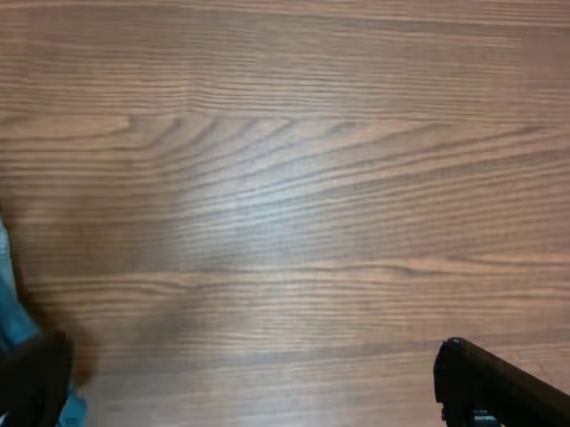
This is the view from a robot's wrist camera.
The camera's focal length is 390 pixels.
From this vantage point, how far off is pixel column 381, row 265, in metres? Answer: 0.339 m
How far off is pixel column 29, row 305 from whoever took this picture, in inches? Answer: 10.7 in
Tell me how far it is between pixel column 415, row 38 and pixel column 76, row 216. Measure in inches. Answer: 12.8 in
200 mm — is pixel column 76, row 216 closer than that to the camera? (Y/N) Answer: N
